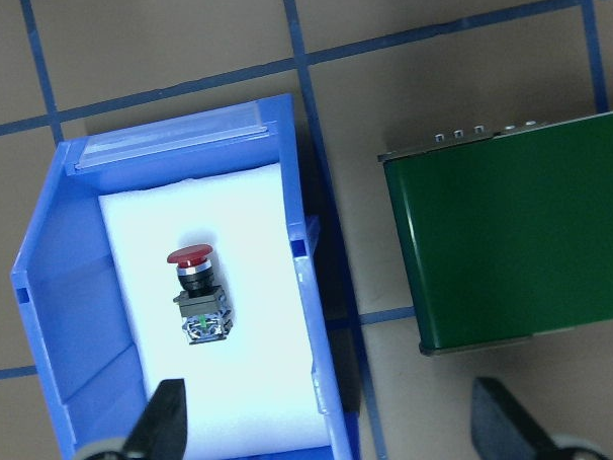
- the red-capped button side-to-side offset: left: 98 mm
- the red-capped button camera depth: 374 mm
- EE-frame vertical error the red-capped button: up: 3 mm
